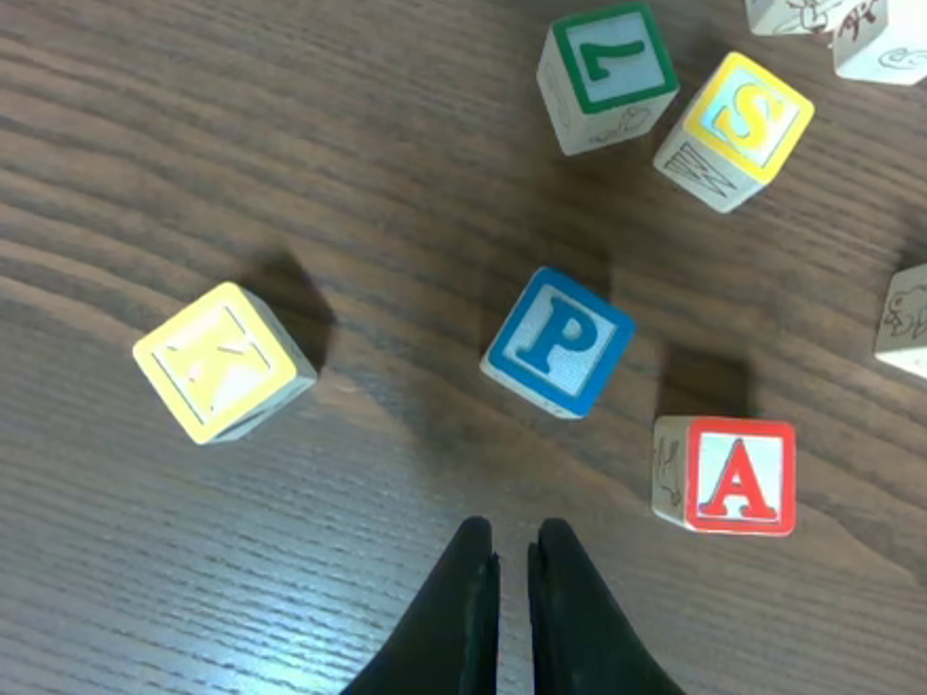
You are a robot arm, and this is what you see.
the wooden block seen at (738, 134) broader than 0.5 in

yes

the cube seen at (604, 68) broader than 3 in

no

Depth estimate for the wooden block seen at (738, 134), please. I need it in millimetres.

193 mm

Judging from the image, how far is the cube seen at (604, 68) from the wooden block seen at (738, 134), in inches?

1.6 in

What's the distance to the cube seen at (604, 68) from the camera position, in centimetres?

19.2 cm

